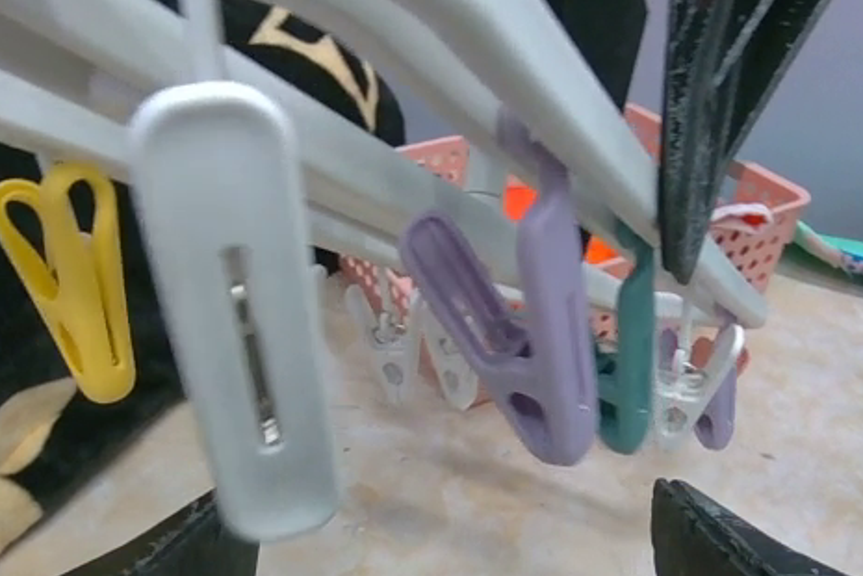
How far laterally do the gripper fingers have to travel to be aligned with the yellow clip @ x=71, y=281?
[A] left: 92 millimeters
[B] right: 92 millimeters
A

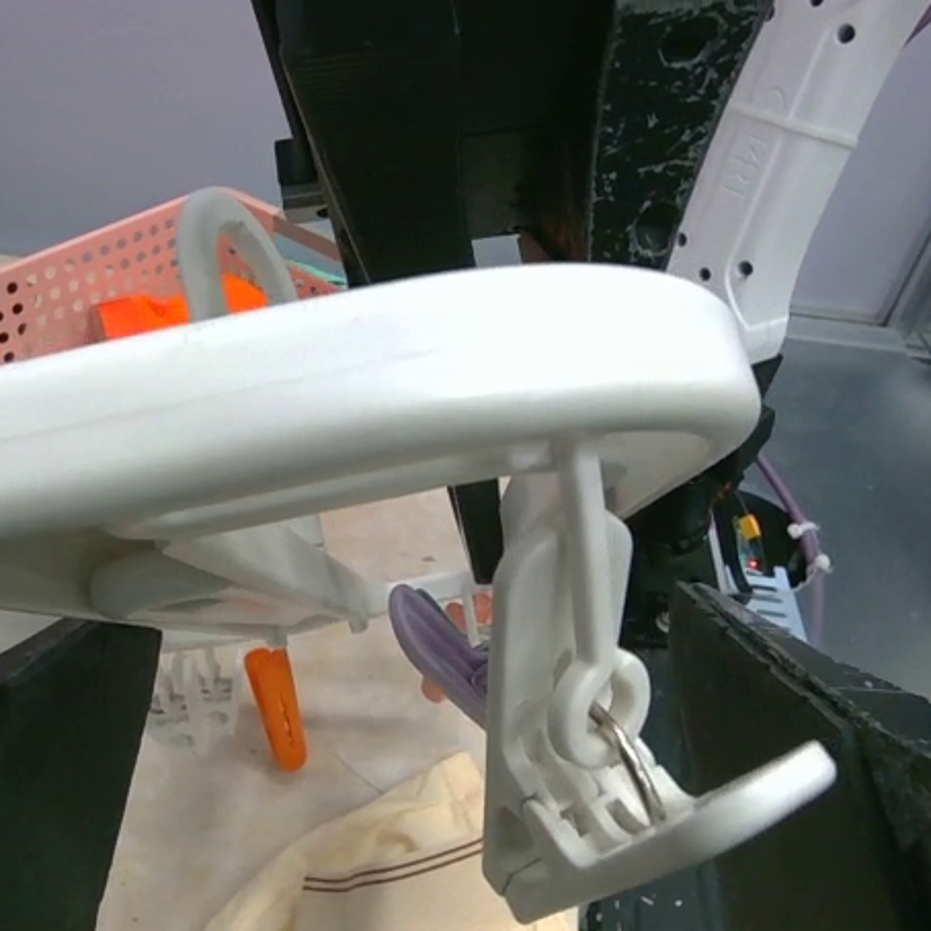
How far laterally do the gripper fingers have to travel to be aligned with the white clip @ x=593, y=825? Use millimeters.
Right: 19 millimeters.

